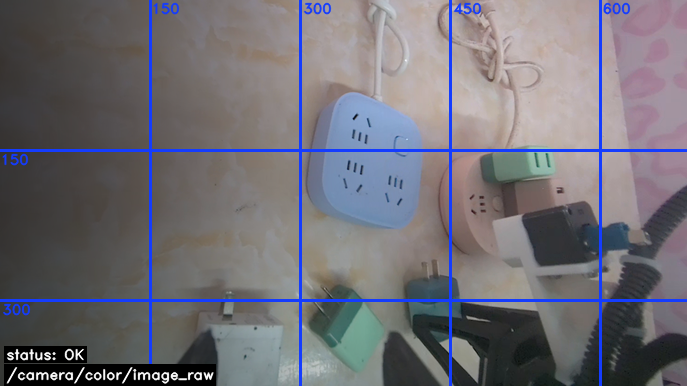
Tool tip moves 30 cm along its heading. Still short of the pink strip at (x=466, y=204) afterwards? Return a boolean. false
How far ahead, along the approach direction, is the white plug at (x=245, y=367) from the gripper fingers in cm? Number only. 6.2
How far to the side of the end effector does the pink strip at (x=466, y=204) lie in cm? 16.6 right
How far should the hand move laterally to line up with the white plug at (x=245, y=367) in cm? 3.1 left
